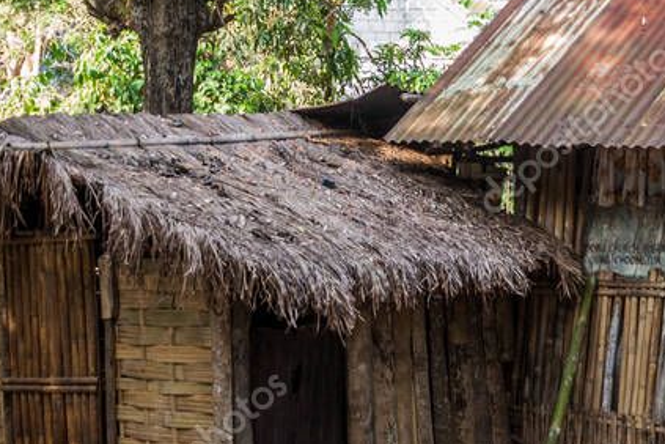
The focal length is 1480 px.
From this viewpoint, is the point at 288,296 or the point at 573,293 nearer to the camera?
the point at 288,296

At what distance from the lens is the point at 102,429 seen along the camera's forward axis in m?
9.14

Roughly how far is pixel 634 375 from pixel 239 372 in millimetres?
2736

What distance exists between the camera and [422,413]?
9.52m

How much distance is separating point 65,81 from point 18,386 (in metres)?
9.99

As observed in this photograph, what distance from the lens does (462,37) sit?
20.0 meters

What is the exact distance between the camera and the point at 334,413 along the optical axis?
30.0 feet

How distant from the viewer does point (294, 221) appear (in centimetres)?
871

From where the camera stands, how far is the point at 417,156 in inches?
421

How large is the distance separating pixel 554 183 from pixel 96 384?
11.0 ft

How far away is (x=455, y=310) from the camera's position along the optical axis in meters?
9.85

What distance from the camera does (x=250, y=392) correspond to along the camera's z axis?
8.68m

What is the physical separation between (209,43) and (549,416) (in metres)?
7.49

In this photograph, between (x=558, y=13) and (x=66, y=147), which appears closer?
(x=66, y=147)

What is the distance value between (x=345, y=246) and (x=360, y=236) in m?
0.24

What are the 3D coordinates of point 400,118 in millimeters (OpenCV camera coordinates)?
(498, -757, 10913)

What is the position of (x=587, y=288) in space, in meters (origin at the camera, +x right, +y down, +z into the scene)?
(1.70, 0.45, 9.84)

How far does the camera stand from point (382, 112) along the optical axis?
11.0 meters

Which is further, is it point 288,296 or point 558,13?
point 558,13

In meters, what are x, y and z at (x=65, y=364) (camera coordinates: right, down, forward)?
(-1.62, 0.87, 9.29)

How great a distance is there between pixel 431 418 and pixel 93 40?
8546 millimetres
